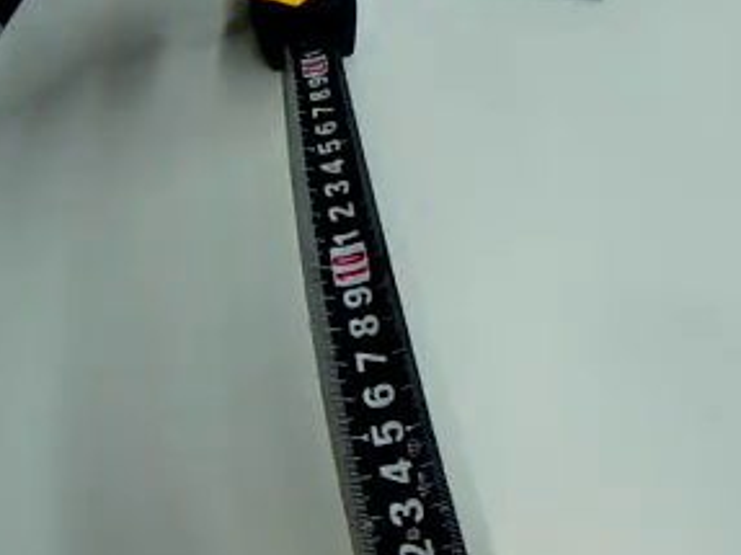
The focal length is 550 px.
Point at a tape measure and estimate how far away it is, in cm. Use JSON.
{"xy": [396, 496], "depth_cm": 11.7}
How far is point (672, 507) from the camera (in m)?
0.137
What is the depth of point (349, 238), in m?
0.147
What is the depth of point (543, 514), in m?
0.137
